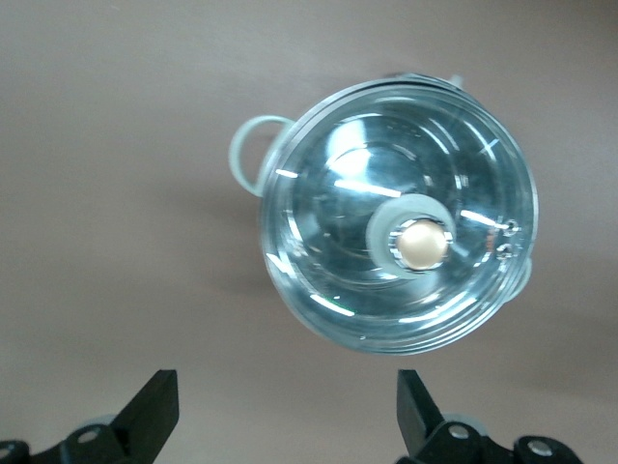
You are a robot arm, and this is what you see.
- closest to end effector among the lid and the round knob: The round knob.
